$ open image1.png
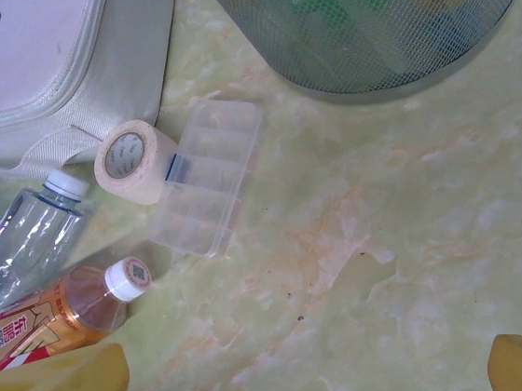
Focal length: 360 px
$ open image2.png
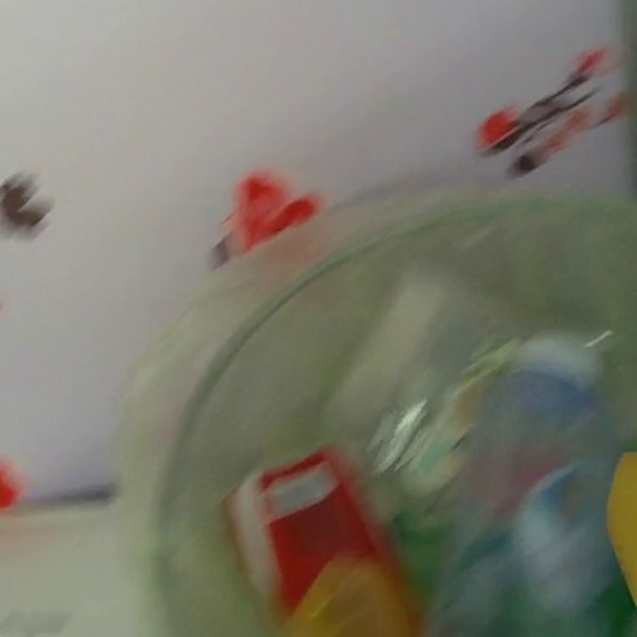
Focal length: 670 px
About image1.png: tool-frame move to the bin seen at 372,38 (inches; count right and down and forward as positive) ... [+1.6, -3.1, +6.5]
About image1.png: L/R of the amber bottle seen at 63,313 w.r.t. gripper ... left
